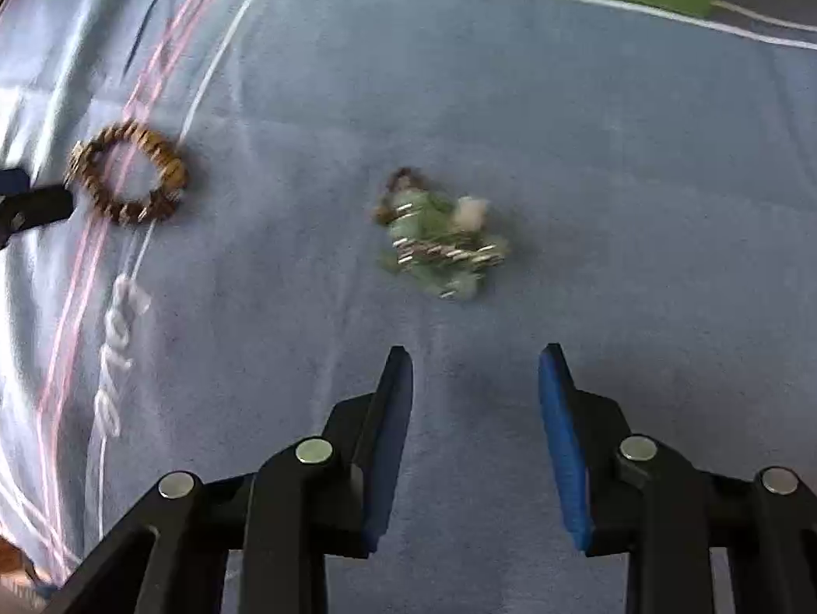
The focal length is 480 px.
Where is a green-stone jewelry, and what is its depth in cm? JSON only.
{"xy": [440, 237], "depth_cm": 14.1}
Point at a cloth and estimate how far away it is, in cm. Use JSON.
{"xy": [641, 167], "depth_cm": 15.2}
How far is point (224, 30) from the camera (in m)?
0.187
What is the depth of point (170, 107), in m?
0.177
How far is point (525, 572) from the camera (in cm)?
11.9
